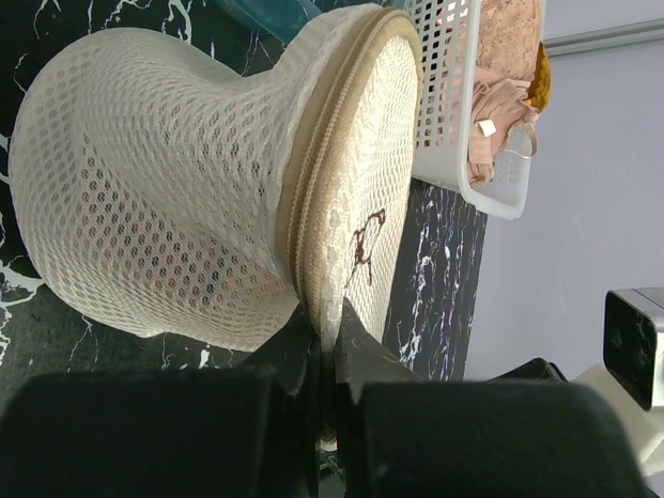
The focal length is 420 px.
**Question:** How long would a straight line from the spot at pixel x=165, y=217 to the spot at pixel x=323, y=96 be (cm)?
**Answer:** 6.7cm

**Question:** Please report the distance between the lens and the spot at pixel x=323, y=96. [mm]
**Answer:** 91mm

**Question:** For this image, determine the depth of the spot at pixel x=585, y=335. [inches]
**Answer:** 27.8in

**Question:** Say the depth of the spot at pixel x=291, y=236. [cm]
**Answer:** 9.1cm

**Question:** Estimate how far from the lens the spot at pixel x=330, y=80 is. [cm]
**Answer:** 9.2cm

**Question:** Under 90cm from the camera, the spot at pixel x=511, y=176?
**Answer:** yes

